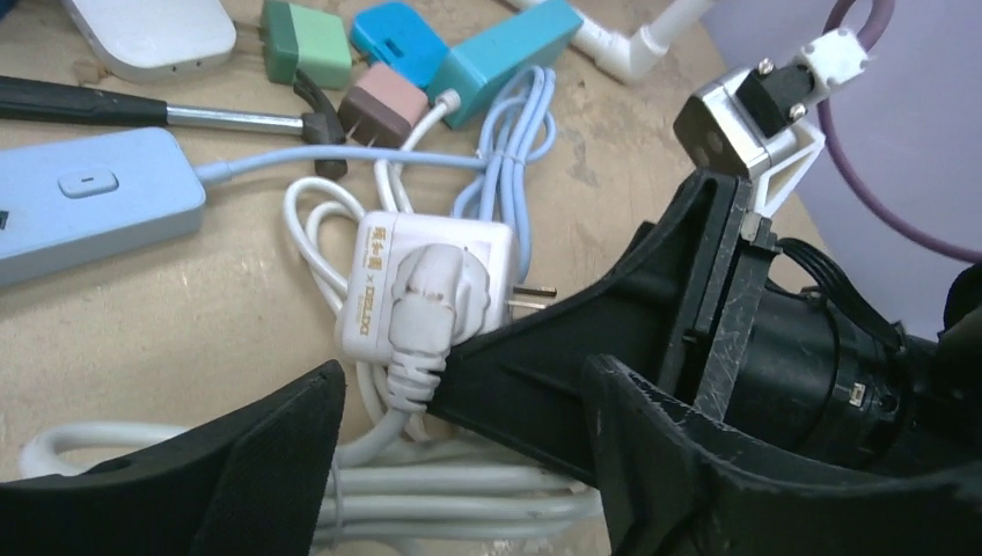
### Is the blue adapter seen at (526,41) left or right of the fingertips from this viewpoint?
right

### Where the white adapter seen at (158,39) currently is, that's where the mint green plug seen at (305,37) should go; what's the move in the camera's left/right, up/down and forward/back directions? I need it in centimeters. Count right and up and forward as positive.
-5.9, -1.9, -3.7

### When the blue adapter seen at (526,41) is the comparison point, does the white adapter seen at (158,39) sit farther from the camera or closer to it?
closer

